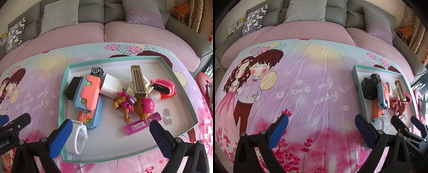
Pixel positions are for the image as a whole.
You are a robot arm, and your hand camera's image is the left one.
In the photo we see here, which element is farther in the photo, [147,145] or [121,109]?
[121,109]

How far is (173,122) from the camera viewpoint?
0.515 ft

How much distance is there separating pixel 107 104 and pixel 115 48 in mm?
239

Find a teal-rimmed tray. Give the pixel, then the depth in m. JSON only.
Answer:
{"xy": [176, 107], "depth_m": 0.179}

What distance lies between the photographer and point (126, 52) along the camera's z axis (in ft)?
1.034

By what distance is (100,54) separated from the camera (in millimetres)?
312

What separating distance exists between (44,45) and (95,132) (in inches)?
22.44

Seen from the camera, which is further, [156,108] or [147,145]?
[156,108]

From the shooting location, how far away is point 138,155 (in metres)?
0.129

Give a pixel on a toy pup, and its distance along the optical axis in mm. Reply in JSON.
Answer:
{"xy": [136, 107], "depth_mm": 159}

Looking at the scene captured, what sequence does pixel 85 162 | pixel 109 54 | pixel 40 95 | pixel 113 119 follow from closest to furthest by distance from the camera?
pixel 85 162 → pixel 113 119 → pixel 40 95 → pixel 109 54

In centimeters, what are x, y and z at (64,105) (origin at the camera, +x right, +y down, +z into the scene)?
(-9.4, 4.0, 18.7)

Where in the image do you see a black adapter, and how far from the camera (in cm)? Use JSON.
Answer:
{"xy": [71, 89], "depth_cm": 18.9}

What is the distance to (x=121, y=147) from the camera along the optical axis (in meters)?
0.141

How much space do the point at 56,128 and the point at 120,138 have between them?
0.443 ft

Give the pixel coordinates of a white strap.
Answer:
(79, 137)

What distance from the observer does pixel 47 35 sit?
1.844 feet

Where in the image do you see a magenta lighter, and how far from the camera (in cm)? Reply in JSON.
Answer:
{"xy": [141, 124], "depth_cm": 15.5}

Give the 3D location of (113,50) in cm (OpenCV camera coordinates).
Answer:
(2.6, -13.6, 32.6)

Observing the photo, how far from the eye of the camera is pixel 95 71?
0.216 meters

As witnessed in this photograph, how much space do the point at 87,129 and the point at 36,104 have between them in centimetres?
17.1

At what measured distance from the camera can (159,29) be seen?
0.613 m

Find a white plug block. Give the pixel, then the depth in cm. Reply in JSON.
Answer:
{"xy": [110, 85], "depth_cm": 18.2}
